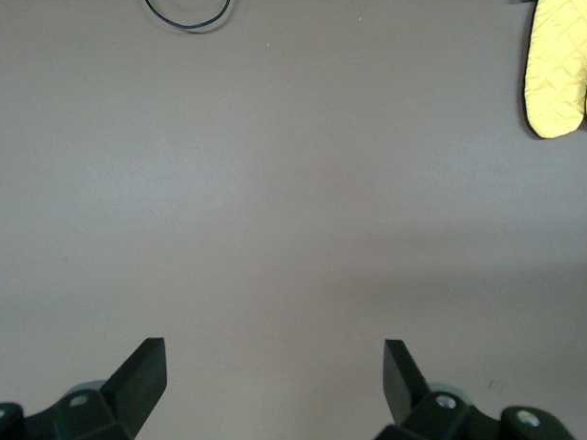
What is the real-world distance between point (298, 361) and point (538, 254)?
1.463 feet

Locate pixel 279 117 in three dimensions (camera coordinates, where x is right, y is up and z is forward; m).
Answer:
(-0.023, 0.167, 0.607)

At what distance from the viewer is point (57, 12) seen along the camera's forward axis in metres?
0.60

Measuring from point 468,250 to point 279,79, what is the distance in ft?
1.39

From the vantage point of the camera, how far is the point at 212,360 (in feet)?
2.06

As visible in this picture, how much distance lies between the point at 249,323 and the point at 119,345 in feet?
0.74

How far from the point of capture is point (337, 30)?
60.0 cm

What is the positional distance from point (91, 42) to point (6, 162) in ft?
0.80

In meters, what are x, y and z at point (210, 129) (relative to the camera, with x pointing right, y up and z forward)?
(-0.136, 0.149, 0.608)

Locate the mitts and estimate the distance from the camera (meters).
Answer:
(562, 65), 0.591 meters

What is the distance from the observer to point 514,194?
2.005ft

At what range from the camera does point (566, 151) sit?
0.61 metres

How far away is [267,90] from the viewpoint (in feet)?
1.98

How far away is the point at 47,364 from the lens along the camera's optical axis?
0.63 metres

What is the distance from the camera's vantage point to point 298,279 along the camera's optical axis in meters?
0.62
